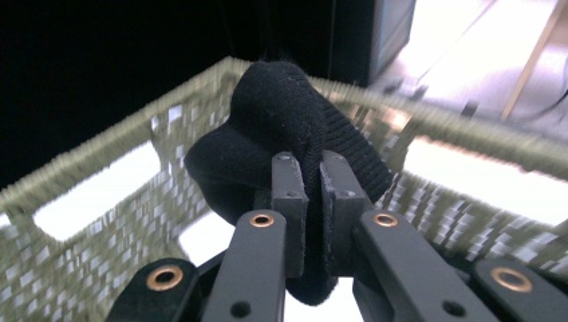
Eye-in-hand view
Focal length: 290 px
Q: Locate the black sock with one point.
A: (281, 114)
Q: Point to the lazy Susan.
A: Not found
